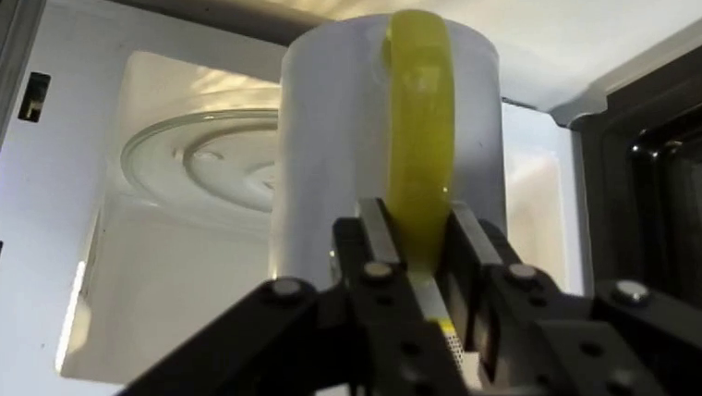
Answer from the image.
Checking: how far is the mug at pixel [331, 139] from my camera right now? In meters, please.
Looks like 0.183 m.
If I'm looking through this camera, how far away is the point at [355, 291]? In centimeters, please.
Looks like 12.2 cm.
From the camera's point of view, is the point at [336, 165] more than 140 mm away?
Yes.
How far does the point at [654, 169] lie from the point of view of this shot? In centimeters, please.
About 38.7 cm from the camera.
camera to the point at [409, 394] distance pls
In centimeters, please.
Depth: 8.8 cm.
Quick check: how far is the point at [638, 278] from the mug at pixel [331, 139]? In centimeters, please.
Just about 25.5 cm.
